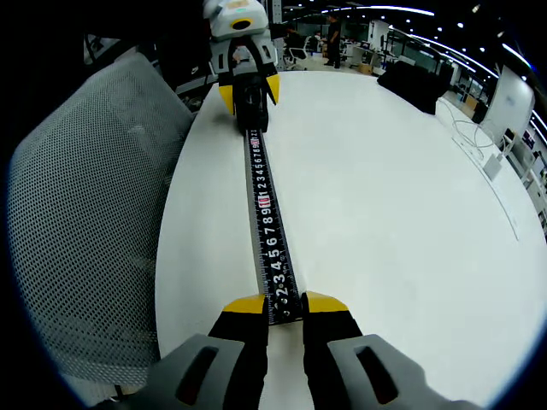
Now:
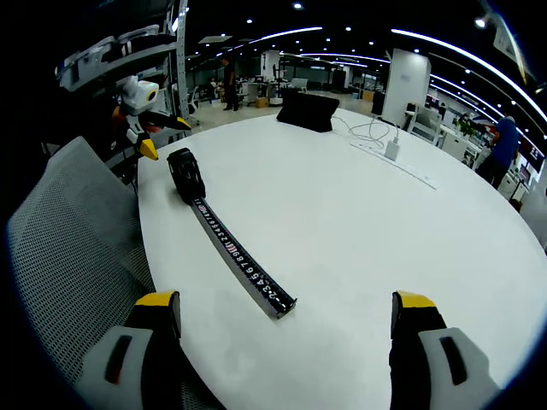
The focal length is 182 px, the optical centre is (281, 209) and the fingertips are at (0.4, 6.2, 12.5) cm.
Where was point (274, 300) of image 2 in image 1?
[278, 301]
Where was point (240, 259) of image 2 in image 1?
[268, 221]
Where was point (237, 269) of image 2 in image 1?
[256, 234]
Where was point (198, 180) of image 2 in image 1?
[262, 110]
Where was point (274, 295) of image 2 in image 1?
[284, 293]
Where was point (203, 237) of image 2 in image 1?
[241, 177]
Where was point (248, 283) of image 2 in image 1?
[259, 260]
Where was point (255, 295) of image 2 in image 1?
[261, 278]
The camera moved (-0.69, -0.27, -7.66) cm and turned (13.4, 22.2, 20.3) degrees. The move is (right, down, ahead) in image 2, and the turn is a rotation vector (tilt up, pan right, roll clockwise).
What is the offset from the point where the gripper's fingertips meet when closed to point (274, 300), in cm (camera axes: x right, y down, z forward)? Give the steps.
In image 1: (278, 301)
Lens distortion: small
With the camera's turn undone = (278, 301) rotated by (-13.4, -22.2, -20.3) degrees = (248, 377)
Disparity in y = 377 - 300 = 77 px
Pixels from centre = 377 - 209 = 168 px
Depth = (focal length * move down - pixels from centre * move ahead) / disparity = (182 * (-0.27) - 168 * (-7.66)) / 77 = (-49.14 - (-1286.88)) / 77 = 1237.74 / 77 = 16.1 cm
Right of the camera: about -0.7 cm
Down from the camera: about 8.9 cm
From the fingertips = (right, down, depth) - fingertips = (-0.7, 8.9, 16.1) - (0.4, 6.2, 12.5) = (-1.1, 2.7, 3.6) cm
Between the fingers? no
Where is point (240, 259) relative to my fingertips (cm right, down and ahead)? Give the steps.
In image 1: (268, 221)
Lens distortion: small
With the camera's turn undone = (268, 221) rotated by (-13.4, -22.2, -20.3) degrees = (204, 287)
Disparity in x = 204 - 240 = -36 px
Pixels from centre = 204 - 281 = -77 px
Depth = (focal length * move right - pixels from centre * move ahead) / disparity = (182 * (-0.69) - (-77) * (-7.66)) / (-36) = (-125.58 - 589.82) / (-36) = -715.4 / (-36) = 19.9 cm
Right of the camera: about -4.7 cm
Down from the camera: about 5.7 cm
From the fingertips = (right, down, depth) - fingertips = (-4.7, 5.7, 19.9) - (0.4, 6.2, 12.5) = (-5.1, -0.5, 7.4) cm
Between the fingers? no
